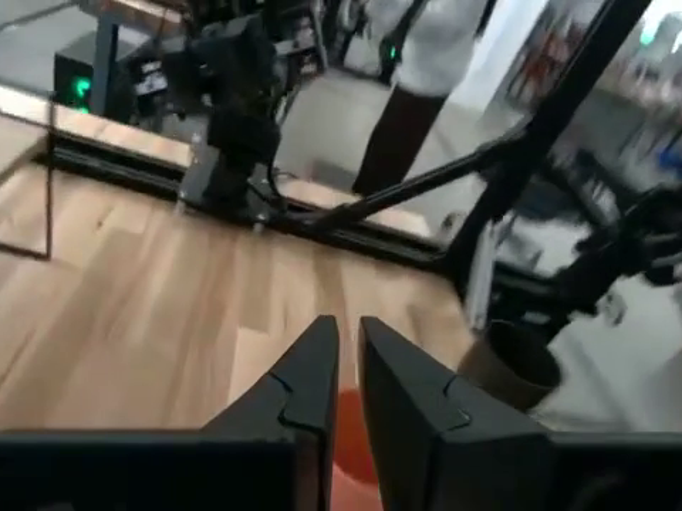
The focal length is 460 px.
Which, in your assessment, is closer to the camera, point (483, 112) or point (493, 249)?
point (493, 249)

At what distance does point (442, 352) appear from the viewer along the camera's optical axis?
58.1 cm

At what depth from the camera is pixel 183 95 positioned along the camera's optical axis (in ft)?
1.447

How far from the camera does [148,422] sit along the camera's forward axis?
0.360 meters

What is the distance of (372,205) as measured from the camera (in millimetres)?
649

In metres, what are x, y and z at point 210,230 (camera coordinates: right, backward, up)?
(-0.172, -0.599, 0.033)

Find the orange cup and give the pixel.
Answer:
(350, 429)

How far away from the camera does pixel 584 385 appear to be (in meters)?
2.296

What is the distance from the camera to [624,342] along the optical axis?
280.5 cm

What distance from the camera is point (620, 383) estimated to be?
7.967 feet

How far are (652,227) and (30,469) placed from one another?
85.0cm

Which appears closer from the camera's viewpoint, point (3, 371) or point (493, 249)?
point (3, 371)

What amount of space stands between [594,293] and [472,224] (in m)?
0.272

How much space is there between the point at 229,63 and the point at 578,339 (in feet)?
8.911

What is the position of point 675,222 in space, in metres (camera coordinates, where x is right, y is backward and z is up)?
(0.489, -0.699, 0.049)

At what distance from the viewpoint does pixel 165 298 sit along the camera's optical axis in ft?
1.554

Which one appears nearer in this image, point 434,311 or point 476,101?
point 434,311

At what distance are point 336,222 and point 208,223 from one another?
18.0 centimetres
